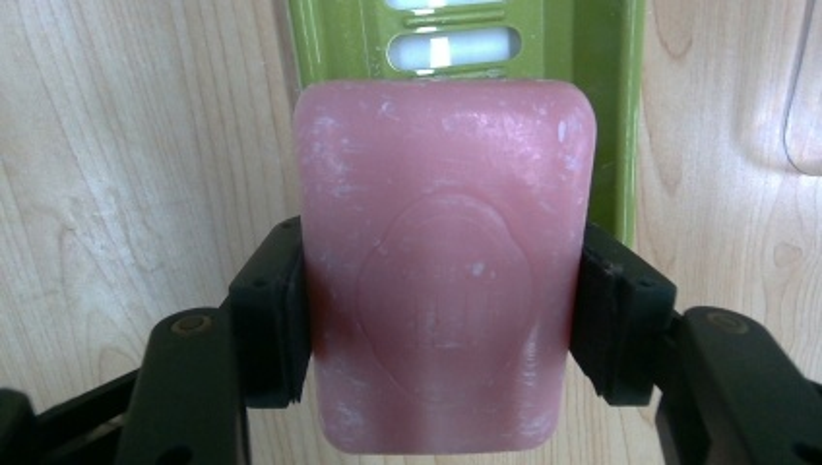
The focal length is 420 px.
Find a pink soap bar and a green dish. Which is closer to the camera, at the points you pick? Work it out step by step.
Pink soap bar: pixel (446, 161), depth ≈ 6.0 cm
Green dish: pixel (580, 35), depth ≈ 12.6 cm
Comparison: 6.0 < 12.6
Closer: pink soap bar
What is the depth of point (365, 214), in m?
0.063
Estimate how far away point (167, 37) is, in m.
0.129
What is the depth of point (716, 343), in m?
0.059
